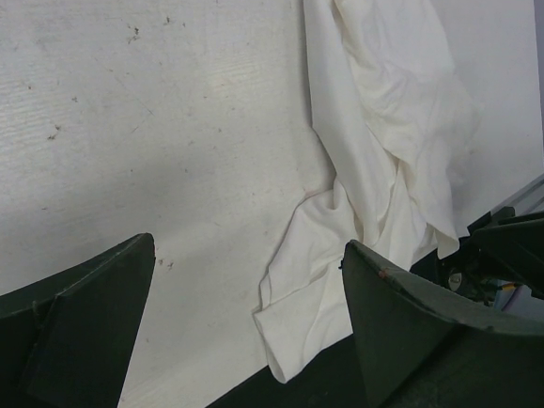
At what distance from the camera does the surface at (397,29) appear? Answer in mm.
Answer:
It's 372 mm away.
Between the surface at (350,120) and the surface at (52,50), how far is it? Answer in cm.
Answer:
The distance is about 21.6 cm.
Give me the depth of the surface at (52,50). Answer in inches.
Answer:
8.0 in or so.
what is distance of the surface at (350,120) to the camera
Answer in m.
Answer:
Maybe 0.306 m.
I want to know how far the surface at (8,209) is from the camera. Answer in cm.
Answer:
Maybe 19.4 cm.
